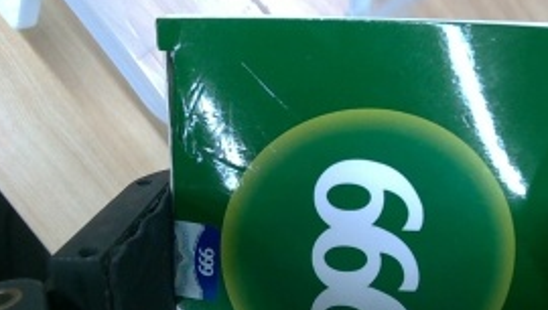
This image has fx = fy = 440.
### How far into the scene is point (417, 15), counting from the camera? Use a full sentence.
Point (417, 15) is at a depth of 0.291 m.

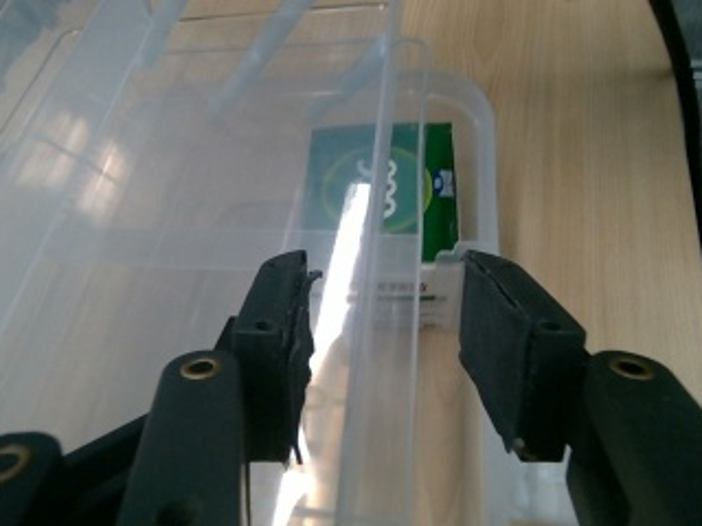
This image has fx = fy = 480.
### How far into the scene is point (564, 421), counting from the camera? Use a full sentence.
Point (564, 421) is at a depth of 0.077 m.

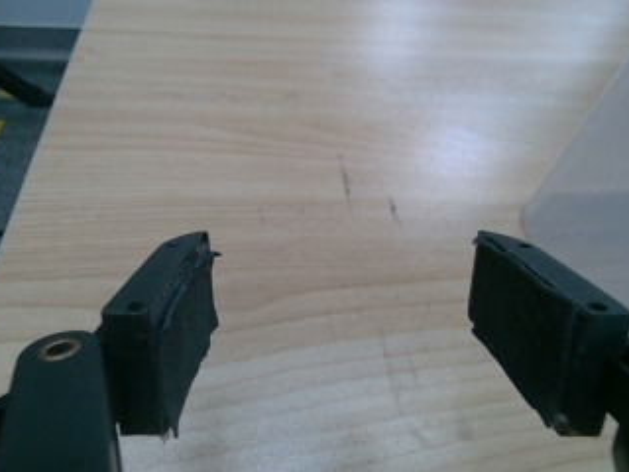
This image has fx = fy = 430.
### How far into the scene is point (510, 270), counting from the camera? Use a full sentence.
Point (510, 270) is at a depth of 0.089 m.

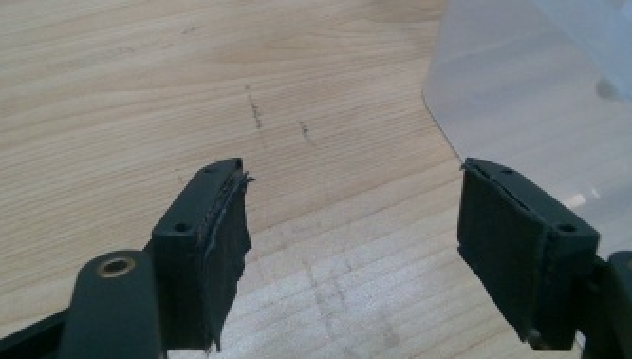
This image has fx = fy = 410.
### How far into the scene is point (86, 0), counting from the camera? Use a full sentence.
Point (86, 0) is at a depth of 0.250 m.

